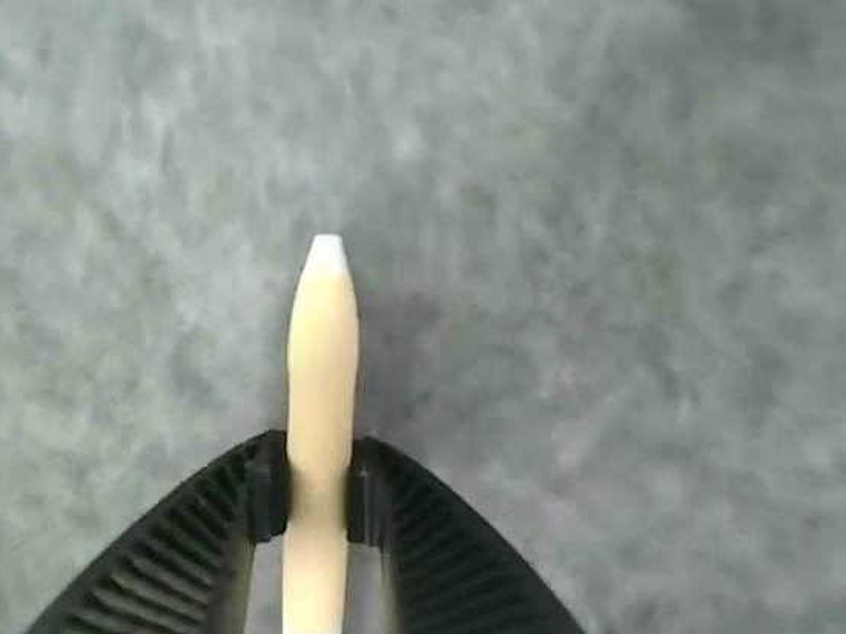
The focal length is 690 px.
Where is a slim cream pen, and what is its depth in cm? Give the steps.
Location: (323, 344)
Edges: (288, 472), (348, 474)
Apparent span = √((348 - 288)² + (474 - 472)²) = 60 px
True span ≈ 1.0 cm
Depth = focal length × true span / apparent span = 690 × 1.0 / 60 = 11.5 cm
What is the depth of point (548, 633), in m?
0.086
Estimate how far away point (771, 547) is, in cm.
13.2
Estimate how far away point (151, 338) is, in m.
0.122
